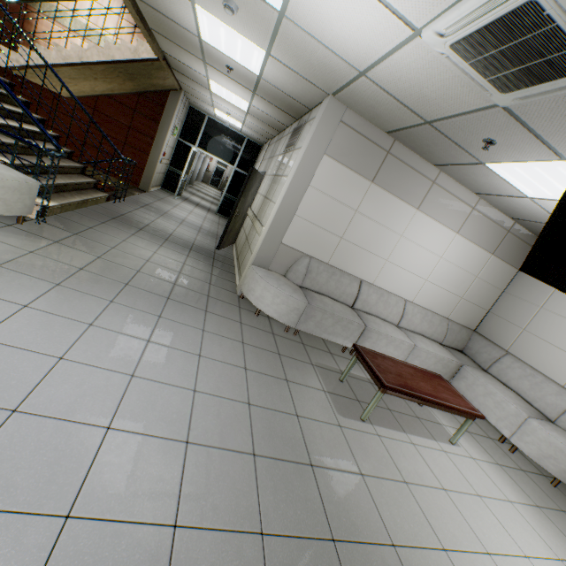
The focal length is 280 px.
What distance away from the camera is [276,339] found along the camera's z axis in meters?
3.96

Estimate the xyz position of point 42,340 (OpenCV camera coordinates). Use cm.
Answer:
(-182, 43, 214)

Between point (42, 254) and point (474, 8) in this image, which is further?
point (42, 254)

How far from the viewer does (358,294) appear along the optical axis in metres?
5.00

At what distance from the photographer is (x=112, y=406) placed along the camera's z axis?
75.5 inches

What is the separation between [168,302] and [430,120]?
385 cm

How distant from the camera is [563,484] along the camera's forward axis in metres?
4.00

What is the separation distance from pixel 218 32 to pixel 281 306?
12.5 feet

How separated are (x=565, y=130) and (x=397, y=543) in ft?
11.6

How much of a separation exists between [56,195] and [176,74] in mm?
4752

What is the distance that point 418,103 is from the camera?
3119 millimetres

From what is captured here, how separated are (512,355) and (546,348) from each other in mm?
533

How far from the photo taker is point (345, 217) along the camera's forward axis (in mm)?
4695

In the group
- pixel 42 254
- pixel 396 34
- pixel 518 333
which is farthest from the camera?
pixel 518 333

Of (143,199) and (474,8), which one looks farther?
(143,199)

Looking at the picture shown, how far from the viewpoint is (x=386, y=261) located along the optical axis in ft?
16.9

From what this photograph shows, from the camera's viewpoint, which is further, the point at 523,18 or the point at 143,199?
the point at 143,199

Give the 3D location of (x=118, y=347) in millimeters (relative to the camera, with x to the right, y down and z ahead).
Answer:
(-1419, 552, 2436)

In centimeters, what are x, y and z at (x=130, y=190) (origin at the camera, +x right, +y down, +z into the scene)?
(-452, -274, 838)

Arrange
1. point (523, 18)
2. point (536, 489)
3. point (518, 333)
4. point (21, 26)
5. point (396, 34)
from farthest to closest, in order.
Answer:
point (21, 26) → point (518, 333) → point (536, 489) → point (396, 34) → point (523, 18)

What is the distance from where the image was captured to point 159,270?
14.0 feet

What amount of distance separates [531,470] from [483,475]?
1.38 metres

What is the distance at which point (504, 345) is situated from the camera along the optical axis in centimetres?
552
